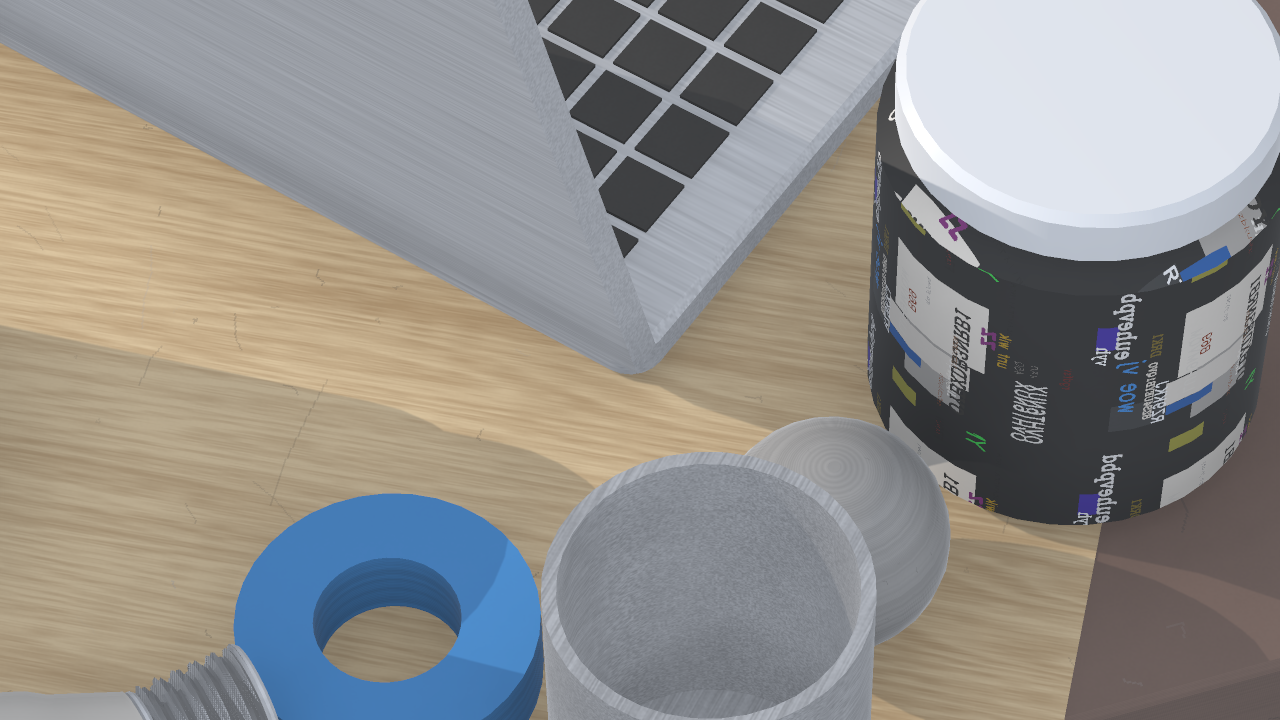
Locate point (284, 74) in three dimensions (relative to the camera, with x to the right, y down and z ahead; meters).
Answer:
(-0.077, -0.062, 0.964)

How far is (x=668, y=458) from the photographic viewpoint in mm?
891

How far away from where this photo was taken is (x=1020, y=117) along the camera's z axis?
915 mm

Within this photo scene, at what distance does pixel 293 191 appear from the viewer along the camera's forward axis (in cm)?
104.0

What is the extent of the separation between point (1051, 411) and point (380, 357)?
0.538ft

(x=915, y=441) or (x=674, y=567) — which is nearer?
(x=674, y=567)

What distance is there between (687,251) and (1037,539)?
107 mm

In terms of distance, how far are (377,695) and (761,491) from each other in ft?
0.338

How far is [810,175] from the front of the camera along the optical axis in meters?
1.043

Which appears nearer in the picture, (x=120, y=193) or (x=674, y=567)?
(x=674, y=567)

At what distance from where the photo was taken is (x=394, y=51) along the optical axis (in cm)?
90.7

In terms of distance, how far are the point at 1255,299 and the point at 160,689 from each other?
0.806ft

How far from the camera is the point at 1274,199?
36.43 inches

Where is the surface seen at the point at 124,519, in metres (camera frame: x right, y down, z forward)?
(-0.115, 0.036, 0.992)

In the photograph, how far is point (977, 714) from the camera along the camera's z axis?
958 mm

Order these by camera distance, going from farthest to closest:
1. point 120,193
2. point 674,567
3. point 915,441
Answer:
point 120,193
point 915,441
point 674,567

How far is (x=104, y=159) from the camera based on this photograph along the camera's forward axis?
3.459 ft

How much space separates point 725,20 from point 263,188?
117mm

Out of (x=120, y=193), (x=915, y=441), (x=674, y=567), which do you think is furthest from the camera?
(x=120, y=193)

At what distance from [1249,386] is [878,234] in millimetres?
91

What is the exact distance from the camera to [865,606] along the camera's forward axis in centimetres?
86.9

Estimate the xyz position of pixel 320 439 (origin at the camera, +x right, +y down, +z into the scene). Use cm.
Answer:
(-7.2, 1.8, 100.4)
